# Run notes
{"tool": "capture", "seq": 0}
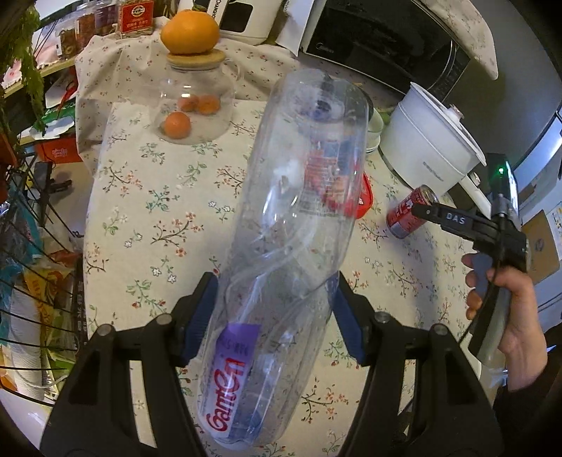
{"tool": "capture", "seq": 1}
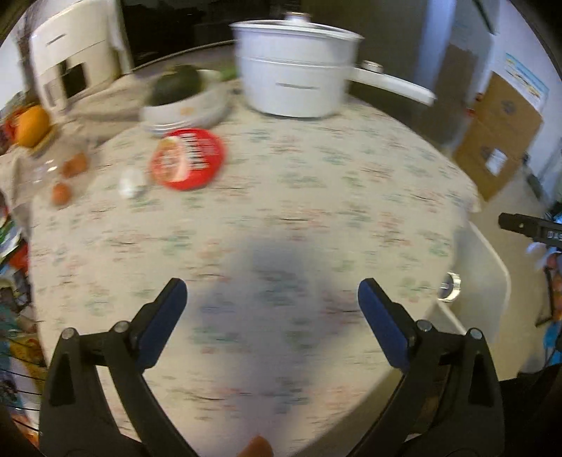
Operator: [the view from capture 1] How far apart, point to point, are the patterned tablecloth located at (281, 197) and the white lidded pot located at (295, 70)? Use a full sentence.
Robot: The real-world distance between the patterned tablecloth located at (281, 197) and the white lidded pot located at (295, 70) is approximately 0.204 meters.
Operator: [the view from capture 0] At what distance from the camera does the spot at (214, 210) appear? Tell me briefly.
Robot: The spot at (214, 210) sits 0.245 meters from the camera.
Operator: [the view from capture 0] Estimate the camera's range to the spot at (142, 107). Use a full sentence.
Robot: The spot at (142, 107) has a depth from the camera of 0.299 meters.
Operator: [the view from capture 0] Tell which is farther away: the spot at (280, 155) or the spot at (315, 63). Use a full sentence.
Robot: Comparing how far the spot at (280, 155) and the spot at (315, 63) are from the camera, the farther is the spot at (315, 63).
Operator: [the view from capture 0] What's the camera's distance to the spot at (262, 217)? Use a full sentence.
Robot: Along the camera's viewing axis, the spot at (262, 217) is 0.099 meters out.
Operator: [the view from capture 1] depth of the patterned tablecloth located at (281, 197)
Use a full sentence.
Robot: Measured from the camera, the patterned tablecloth located at (281, 197) is 0.266 meters away.
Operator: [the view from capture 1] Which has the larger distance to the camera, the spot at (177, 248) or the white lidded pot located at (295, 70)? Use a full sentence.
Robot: Looking at the spot at (177, 248) and the white lidded pot located at (295, 70), the one further back is the white lidded pot located at (295, 70).
